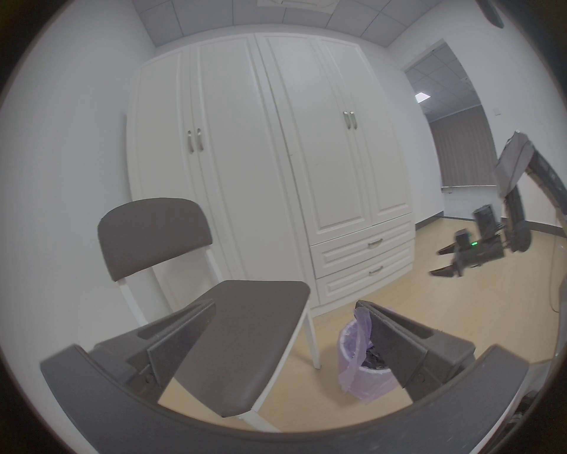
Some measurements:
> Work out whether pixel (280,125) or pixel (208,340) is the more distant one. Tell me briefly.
Between pixel (280,125) and pixel (208,340), the greater distance from the camera belongs to pixel (280,125).
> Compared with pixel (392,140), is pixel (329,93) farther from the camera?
No.
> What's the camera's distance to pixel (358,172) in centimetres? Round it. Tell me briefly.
Along the camera's viewing axis, pixel (358,172) is 74 cm out.
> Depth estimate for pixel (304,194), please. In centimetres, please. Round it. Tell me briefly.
Pixel (304,194) has a depth from the camera of 71 cm.
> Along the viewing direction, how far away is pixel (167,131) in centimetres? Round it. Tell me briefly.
The distance from the camera to pixel (167,131) is 54 cm.
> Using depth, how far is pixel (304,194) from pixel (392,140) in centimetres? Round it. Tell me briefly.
Measured in 3D, the distance from pixel (304,194) to pixel (392,140) is 71 cm.
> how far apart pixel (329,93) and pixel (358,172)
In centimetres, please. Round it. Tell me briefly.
The Euclidean distance from pixel (329,93) to pixel (358,172) measures 48 cm.
